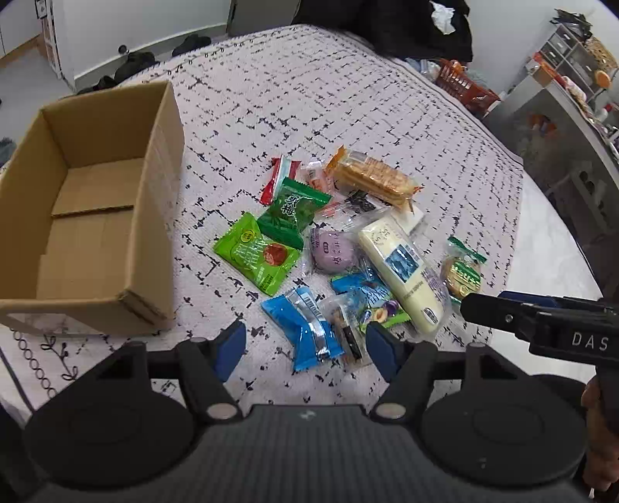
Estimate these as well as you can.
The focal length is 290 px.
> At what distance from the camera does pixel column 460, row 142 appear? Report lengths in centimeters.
Approximately 44.5 cm.
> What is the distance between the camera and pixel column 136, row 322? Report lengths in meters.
Looks like 0.157 m.
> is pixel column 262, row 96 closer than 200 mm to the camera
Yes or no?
No
